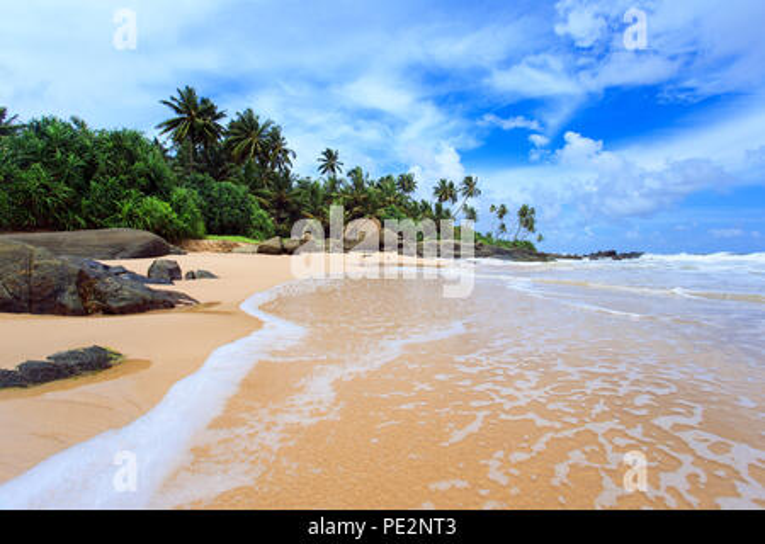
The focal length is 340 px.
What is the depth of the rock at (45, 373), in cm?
214.6
